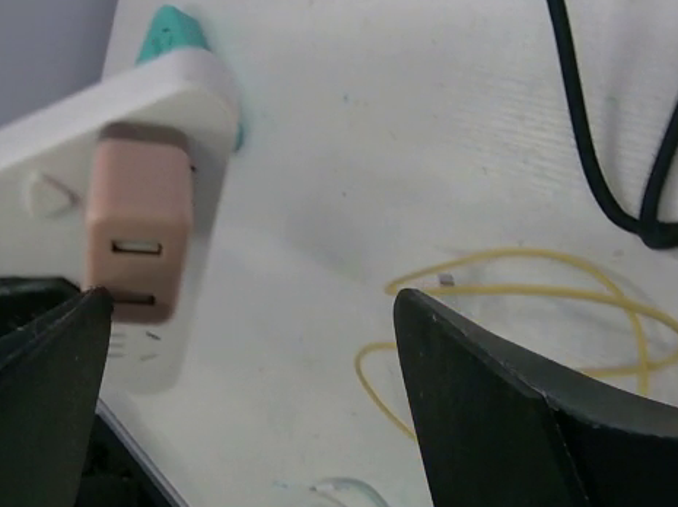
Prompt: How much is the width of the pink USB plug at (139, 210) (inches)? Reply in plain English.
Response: The width across the pink USB plug at (139, 210) works out to 1.0 inches.

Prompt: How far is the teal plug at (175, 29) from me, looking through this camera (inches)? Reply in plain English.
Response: From the viewpoint of this photo, the teal plug at (175, 29) is 18.8 inches away.

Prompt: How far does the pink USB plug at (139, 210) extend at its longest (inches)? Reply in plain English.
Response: Lengthwise, the pink USB plug at (139, 210) comes in at around 2.2 inches.

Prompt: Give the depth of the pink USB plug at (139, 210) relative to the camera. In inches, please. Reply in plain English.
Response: The pink USB plug at (139, 210) lies at roughly 5.5 inches from the camera.

